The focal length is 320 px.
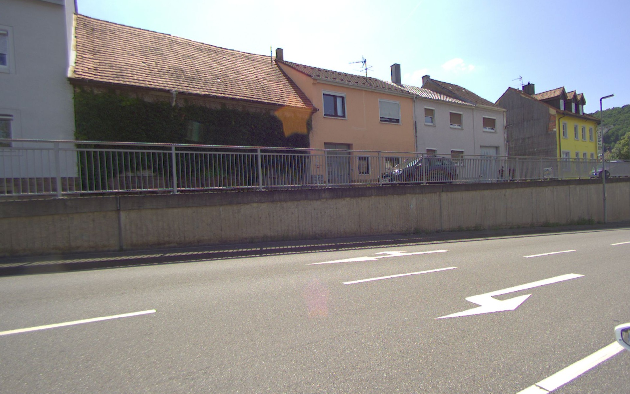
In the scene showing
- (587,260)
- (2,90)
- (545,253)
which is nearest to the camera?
(587,260)

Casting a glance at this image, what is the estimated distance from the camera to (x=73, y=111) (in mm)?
12686

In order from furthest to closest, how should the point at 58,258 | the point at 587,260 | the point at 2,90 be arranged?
the point at 2,90, the point at 587,260, the point at 58,258

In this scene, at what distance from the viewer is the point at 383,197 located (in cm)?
1246

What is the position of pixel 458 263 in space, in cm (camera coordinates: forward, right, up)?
(760, 332, -144)

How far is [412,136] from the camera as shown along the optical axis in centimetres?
2367

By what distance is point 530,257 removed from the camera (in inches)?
331

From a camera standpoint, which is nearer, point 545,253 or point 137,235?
point 137,235

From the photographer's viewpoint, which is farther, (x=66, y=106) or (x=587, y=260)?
(x=66, y=106)

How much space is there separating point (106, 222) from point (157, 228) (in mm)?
1148

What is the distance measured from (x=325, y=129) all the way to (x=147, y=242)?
13.2m

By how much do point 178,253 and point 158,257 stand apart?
0.46 m

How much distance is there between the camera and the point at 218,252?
813cm

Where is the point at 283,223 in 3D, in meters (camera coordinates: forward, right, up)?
(10.29, -1.09, -0.75)

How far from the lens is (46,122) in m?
12.3

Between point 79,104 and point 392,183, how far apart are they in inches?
517

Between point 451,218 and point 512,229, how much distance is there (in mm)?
3171

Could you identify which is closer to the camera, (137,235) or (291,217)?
(137,235)

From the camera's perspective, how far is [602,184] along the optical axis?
23.2 meters

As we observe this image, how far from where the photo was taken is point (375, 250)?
9.50 m

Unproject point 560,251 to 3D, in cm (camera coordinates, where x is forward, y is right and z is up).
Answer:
(931, 699, -145)

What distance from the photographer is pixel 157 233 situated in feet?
27.7

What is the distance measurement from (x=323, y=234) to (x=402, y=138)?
14344 millimetres
